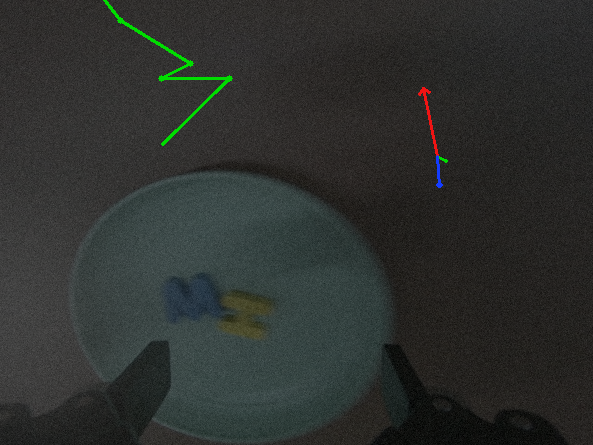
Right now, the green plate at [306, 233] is 8 cm from the gripper tips.
